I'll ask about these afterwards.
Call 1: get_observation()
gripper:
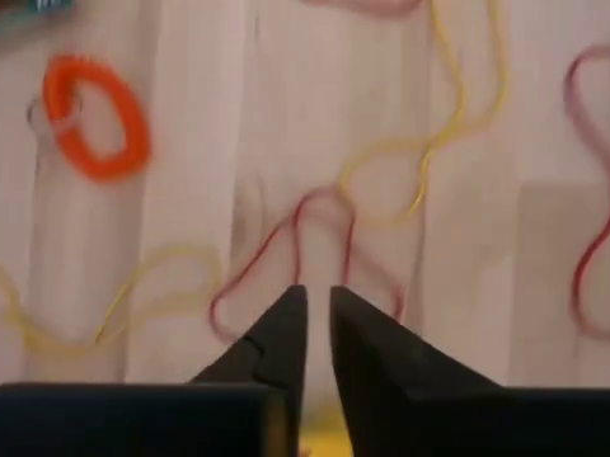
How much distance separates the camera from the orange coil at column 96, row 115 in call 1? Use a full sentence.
From the lens, the orange coil at column 96, row 115 in call 1 is about 188 mm away.

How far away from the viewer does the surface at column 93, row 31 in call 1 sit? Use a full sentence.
In camera coordinates, the surface at column 93, row 31 in call 1 has a depth of 189 mm.

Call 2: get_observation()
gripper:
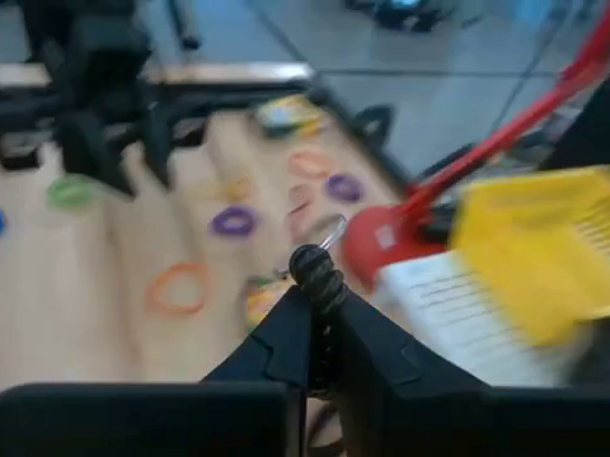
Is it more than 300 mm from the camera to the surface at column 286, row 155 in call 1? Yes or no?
No

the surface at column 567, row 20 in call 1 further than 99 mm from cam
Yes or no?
Yes

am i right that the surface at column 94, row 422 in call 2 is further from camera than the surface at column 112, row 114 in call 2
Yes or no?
No

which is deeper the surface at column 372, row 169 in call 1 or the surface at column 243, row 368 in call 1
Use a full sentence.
Of the surface at column 372, row 169 in call 1 and the surface at column 243, row 368 in call 1, the one with the larger depth is the surface at column 372, row 169 in call 1.

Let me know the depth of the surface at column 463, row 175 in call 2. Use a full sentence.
The distance between the camera and the surface at column 463, row 175 in call 2 comes out to 452 mm.

